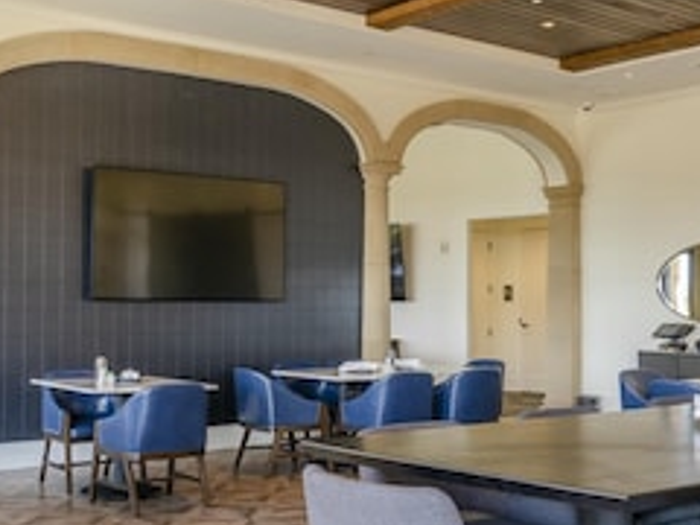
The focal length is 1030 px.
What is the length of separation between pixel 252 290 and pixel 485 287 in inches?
219

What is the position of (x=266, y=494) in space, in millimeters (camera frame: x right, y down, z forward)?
(-581, 1609, 7041)

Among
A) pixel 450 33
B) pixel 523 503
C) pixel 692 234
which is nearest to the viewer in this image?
pixel 523 503

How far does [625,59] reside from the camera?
9.81 m

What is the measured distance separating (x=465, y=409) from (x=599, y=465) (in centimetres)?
508

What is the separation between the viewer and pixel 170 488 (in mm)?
6856

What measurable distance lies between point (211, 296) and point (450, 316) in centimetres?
592

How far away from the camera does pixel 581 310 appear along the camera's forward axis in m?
11.9

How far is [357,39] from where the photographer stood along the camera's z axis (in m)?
8.89

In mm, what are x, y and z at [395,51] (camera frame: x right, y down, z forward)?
(380, -1838, 9253)

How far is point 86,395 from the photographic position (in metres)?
7.23

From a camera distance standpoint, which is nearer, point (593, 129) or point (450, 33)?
point (450, 33)

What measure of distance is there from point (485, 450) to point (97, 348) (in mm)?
5781

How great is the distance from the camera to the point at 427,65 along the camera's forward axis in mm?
9795

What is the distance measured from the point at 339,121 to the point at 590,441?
276 inches

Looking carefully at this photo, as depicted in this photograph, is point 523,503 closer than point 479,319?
Yes

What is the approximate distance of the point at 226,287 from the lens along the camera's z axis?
30.1ft

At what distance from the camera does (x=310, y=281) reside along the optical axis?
32.4 ft

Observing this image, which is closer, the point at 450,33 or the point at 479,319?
the point at 450,33

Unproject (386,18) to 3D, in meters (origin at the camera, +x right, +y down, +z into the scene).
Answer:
(0.28, -1.93, 8.43)

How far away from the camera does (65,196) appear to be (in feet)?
27.0

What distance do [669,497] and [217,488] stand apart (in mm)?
5197

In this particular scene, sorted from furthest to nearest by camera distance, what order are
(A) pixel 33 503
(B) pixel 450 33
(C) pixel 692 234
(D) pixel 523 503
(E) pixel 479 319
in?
1. (E) pixel 479 319
2. (C) pixel 692 234
3. (B) pixel 450 33
4. (A) pixel 33 503
5. (D) pixel 523 503
